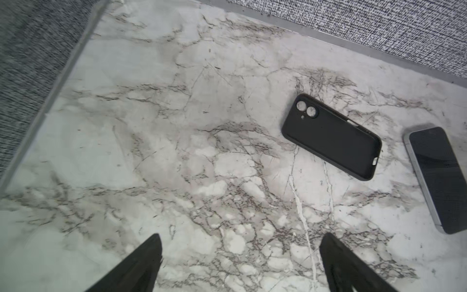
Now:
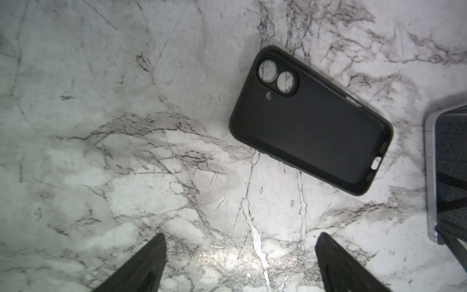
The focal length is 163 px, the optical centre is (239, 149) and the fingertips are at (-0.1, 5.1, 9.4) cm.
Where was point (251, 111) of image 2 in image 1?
[293, 124]
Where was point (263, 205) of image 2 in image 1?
[302, 181]
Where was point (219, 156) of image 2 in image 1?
[275, 147]
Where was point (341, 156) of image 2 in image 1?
[350, 154]
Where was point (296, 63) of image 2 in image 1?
[317, 102]
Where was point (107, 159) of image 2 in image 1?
[217, 142]
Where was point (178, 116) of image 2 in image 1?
[255, 124]
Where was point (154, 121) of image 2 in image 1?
[243, 126]
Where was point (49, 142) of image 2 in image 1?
[193, 131]
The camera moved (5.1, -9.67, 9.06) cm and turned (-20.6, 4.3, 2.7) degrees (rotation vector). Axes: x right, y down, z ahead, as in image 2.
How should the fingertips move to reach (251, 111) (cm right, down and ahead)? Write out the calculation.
In image 1: (293, 124)
Lens distortion: small
Without the rotation = (293, 124) rotated by (20.6, -4.3, -2.7) degrees = (283, 56)
Parallax in y = 56 − 111 = -55 px
Pixels from centre = 56 − 149 = -93 px
Depth = (focal length × move down − pixels from centre × move ahead) ÷ parallax = (163 × (-9.67) − (-93) × 9.06) ÷ (-55) = (-1576.21 − (-842.58)) ÷ (-55) = -733.63 ÷ (-55) = 13.3 cm
Right of the camera ≈ 1.0 cm
Down from the camera ≈ -2.9 cm
Offset = (right, down, depth) − fingertips = (1.0, -2.9, 13.3) − (-0.1, 5.1, 9.4) = (1.1, -8.0, 3.9) cm
Is that point where the fingertips would close? no
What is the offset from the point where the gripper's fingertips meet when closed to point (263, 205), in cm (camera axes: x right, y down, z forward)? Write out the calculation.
In image 1: (302, 181)
Lens distortion: small
Without the rotation = (302, 181) rotated by (20.6, -4.3, -2.7) degrees = (288, 119)
Parallax in y = 119 − 205 = -86 px
Pixels from centre = 119 − 149 = -30 px
Depth = (focal length × move down − pixels from centre × move ahead) ÷ parallax = (163 × (-9.67) − (-30) × 9.06) ÷ (-86) = (-1576.21 − (-271.8)) ÷ (-86) = -1304.41 ÷ (-86) = 15.2 cm
Right of the camera ≈ 2.2 cm
Down from the camera ≈ 4.8 cm
Offset = (right, down, depth) − fingertips = (2.2, 4.8, 15.2) − (-0.1, 5.1, 9.4) = (2.3, -0.3, 5.8) cm
Is that point where the fingertips would close? no
